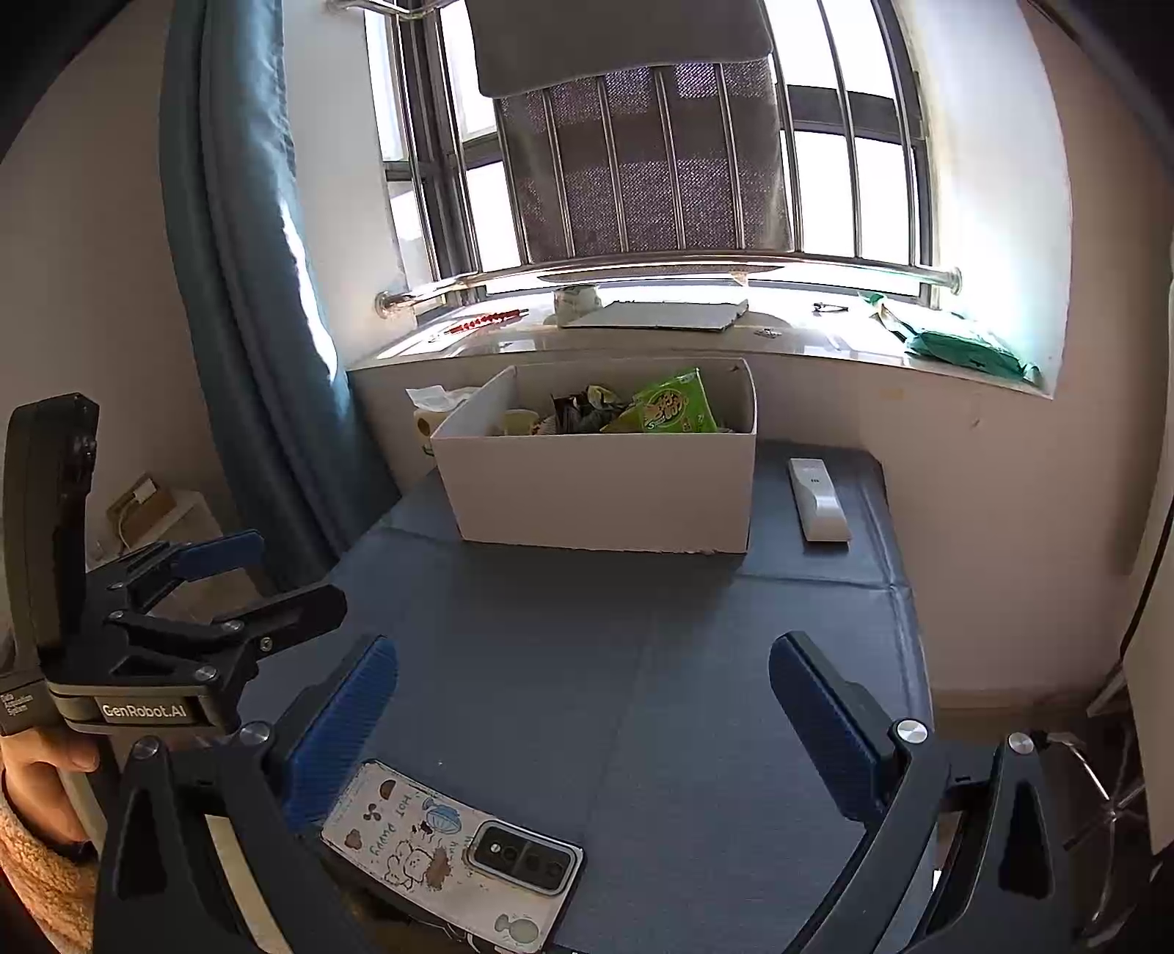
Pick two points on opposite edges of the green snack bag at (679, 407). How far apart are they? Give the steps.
Actual size ≈ 6.8 cm
Opposite edges: (640, 421), (707, 399)
Apparent size = sqrt((707 - 640)^2 + (421 - 399)^2) = 71 px
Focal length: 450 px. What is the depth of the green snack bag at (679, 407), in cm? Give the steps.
Distance = focal length * actual size / apparent size = 450 * 6.8 / 71 = 43.1 cm
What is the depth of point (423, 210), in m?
0.90
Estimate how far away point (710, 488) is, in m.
0.36
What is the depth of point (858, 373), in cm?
46.0
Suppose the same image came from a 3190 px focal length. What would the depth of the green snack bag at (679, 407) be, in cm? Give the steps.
Distance = focal length * actual size / apparent size = 3190 * 6.8 / 71 = 305.5 cm
